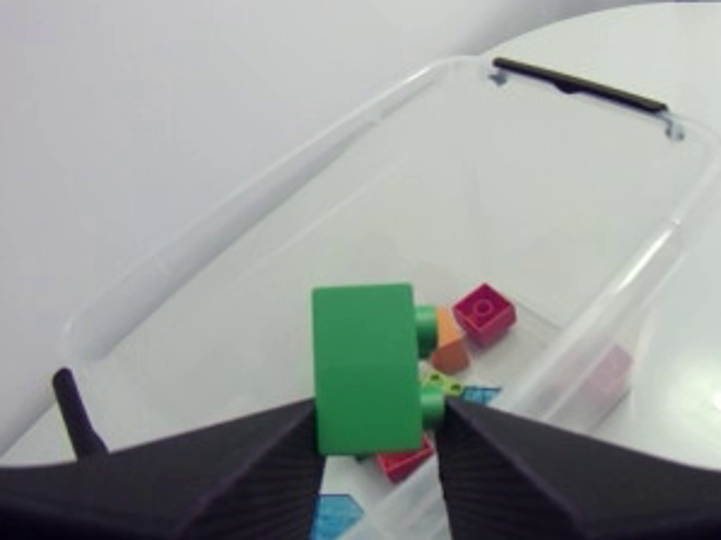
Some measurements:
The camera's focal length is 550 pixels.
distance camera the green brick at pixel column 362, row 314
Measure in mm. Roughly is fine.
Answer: The depth is 101mm.
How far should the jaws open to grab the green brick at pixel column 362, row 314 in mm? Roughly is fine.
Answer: My estimate is 18mm.
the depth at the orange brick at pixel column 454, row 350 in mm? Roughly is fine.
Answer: Roughly 351mm.
